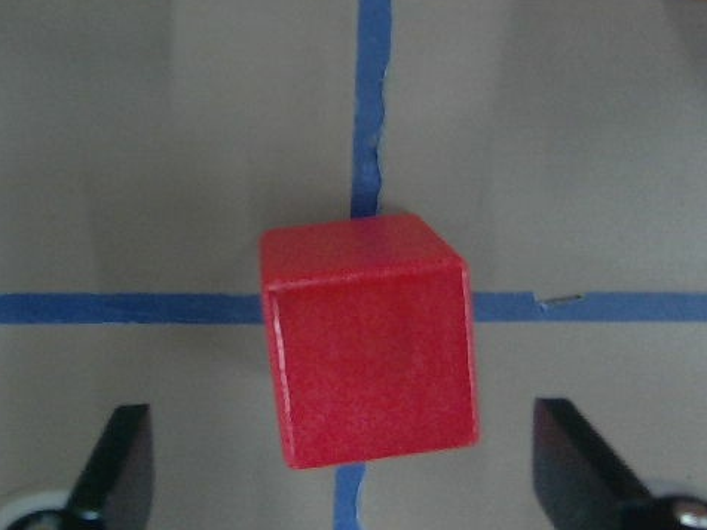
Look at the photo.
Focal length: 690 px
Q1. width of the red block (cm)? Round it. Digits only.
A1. 5

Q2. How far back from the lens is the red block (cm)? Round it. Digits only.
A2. 16

